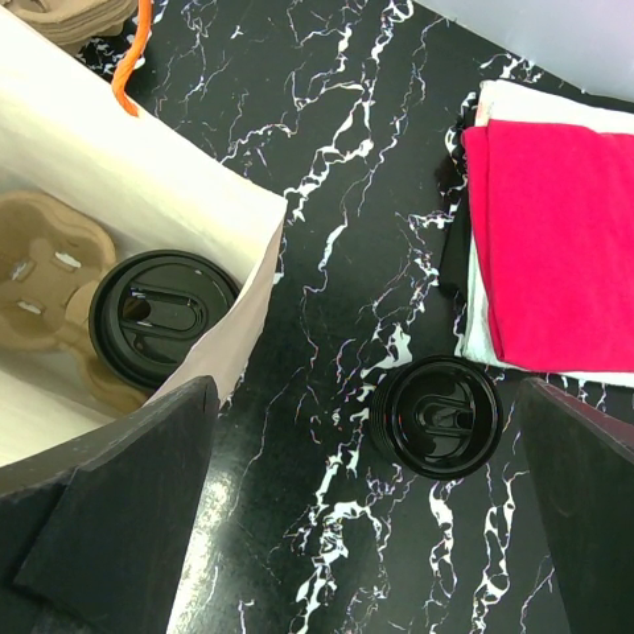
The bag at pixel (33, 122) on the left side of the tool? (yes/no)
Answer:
Yes.
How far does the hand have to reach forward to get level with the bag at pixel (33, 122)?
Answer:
Approximately 13.9cm.
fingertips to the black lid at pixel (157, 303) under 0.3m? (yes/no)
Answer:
Yes.
